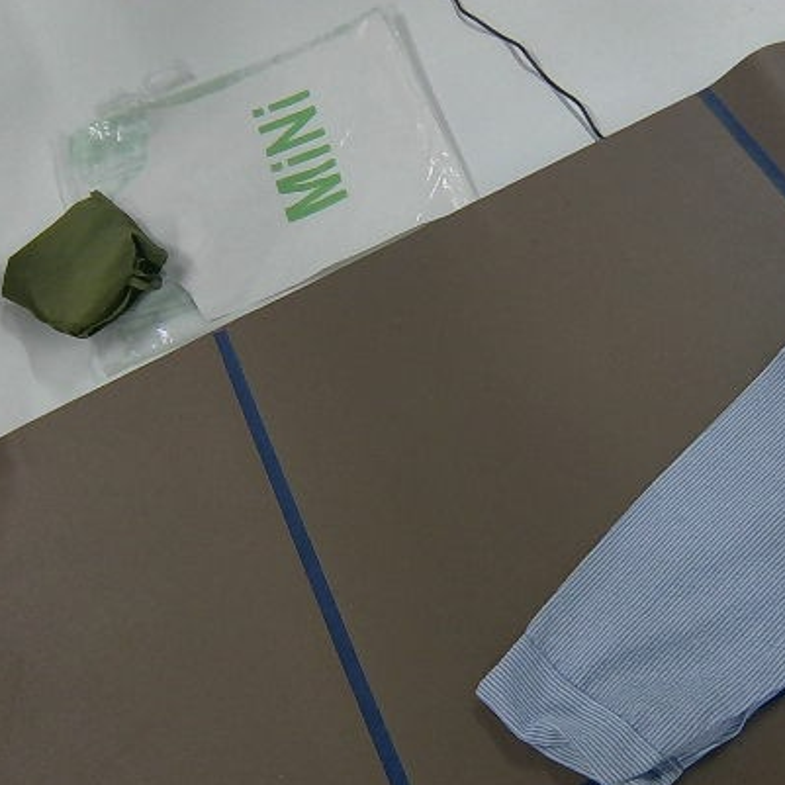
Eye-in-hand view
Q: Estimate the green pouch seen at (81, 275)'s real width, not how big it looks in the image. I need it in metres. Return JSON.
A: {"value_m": 0.115}
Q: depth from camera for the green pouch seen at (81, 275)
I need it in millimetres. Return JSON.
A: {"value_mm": 774}
